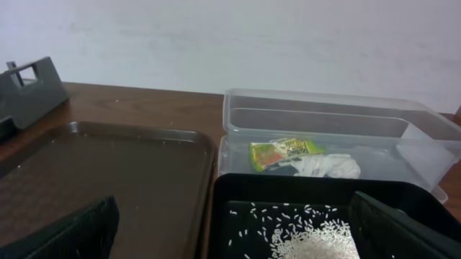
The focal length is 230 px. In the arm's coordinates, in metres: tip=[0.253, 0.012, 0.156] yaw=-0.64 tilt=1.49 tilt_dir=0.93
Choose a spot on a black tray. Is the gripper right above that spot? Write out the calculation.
Black tray: at (269, 191)
Spot straight below the gripper: below the picture
Gap right in the picture ≈ 0.058 m
Gap up in the picture ≈ 0.167 m
Picture right, in the arm's axes = (cos(yaw), sin(yaw)) = (cos(-0.64), sin(-0.64)) = (0.802, -0.597)
Picture up, in the arm's axes = (-sin(yaw), cos(yaw)) = (0.597, 0.802)
Move = gap right * picture right + gap up * picture up = 0.058 * (0.802, -0.597) + 0.167 * (0.597, 0.802) = (0.146, 0.099) m
Goal = tip + move = (0.253, 0.012) + (0.146, 0.099) = (0.399, 0.111) m
Distance to move = sqrt(0.146^2 + 0.099^2) = 0.176 m
Lined up (within 0.02 m)? 0.176 >= 0.02, so no
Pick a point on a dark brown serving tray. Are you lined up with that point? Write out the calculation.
Dark brown serving tray: at (90, 161)
Spot straight below the gripper: below the picture
Gap right in the picture ≈ -0.213 m
Gap up in the picture ≈ 0.223 m
Picture right, in the arm's axes = (cos(yaw), sin(yaw)) = (cos(-0.64), sin(-0.64)) = (0.802, -0.597)
Picture up, in the arm's axes = (-sin(yaw), cos(yaw)) = (0.597, 0.802)
Move = gap right * picture right + gap up * picture up = -0.213 * (0.802, -0.597) + 0.223 * (0.597, 0.802) = (-0.038, 0.306) m
Goal = tip + move = (0.253, 0.012) + (-0.038, 0.306) = (0.215, 0.318) m
Distance to move = sqrt((-0.038)^2 + 0.306^2) = 0.308 m
Lined up (within 0.02 m)? 0.308 >= 0.02, so no
